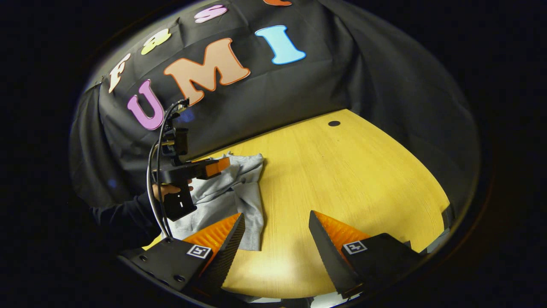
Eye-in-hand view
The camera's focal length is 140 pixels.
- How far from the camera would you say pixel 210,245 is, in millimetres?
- Close to 77 mm.
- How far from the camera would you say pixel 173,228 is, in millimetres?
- Close to 321 mm.
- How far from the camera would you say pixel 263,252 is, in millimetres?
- Close to 229 mm.
